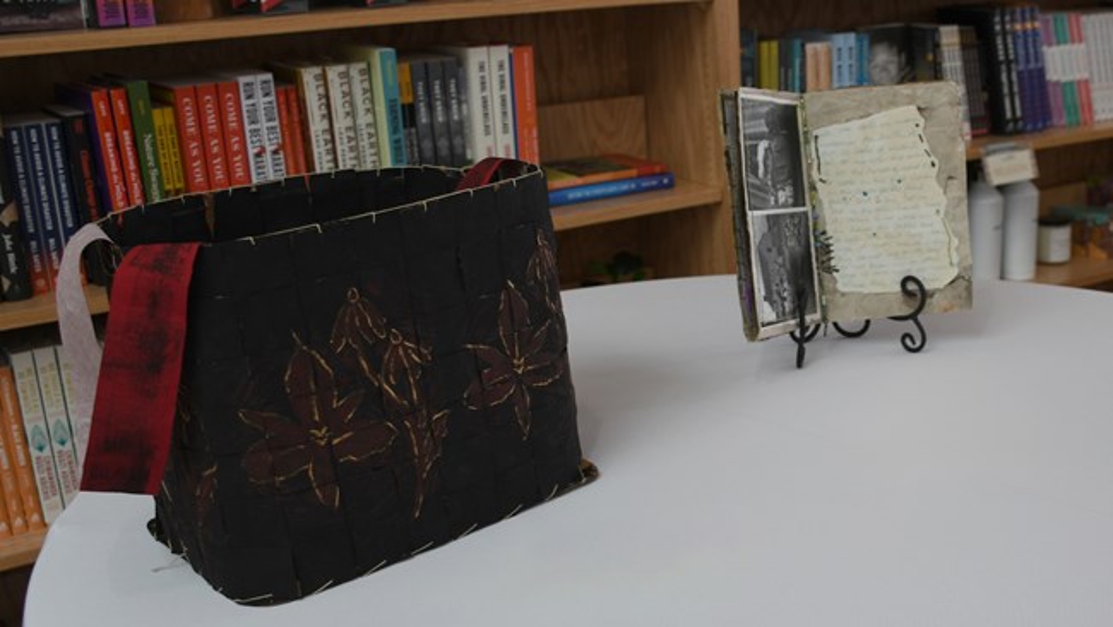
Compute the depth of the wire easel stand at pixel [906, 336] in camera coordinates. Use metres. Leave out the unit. 1.951
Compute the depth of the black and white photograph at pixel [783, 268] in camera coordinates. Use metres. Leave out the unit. 1.910
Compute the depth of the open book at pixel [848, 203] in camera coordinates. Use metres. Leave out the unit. 1.921
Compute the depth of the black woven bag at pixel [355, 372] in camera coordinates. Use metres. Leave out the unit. 1.532
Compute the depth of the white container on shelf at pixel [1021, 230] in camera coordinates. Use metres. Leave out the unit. 3.645
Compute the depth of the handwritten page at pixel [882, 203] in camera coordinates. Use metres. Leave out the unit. 1.919
